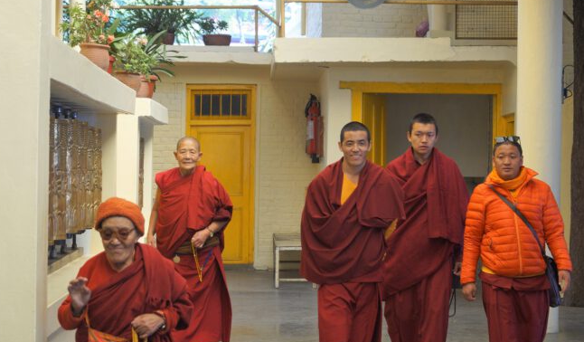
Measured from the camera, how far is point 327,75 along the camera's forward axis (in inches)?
497

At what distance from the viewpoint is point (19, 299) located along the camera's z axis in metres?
3.58

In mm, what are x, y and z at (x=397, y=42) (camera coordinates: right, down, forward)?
(1227, -1501, 11677)

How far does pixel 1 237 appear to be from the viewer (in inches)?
140

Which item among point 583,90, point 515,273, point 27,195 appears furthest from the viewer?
point 583,90

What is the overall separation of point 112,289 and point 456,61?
8562 mm

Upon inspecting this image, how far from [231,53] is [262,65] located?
0.62m

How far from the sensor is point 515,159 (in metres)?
5.98

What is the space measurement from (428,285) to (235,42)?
42.5 feet

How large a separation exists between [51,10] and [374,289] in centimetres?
297

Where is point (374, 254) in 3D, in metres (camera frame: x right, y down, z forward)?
(0.50, 0.51, 6.09)

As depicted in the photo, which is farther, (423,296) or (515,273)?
(423,296)

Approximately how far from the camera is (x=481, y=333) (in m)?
9.33

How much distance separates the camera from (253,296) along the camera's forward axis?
1188 centimetres

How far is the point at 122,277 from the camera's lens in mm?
3898

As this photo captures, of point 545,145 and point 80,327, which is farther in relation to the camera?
point 545,145

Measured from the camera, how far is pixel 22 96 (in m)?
3.56

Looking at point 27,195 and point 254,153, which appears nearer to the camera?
point 27,195

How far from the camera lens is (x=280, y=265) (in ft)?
45.4

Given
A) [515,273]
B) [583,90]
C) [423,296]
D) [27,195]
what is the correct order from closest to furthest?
1. [27,195]
2. [515,273]
3. [423,296]
4. [583,90]

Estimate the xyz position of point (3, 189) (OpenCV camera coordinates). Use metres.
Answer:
(-1.03, 0.07, 3.57)

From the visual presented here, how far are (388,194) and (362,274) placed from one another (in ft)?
1.72

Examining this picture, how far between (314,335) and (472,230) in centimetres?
344
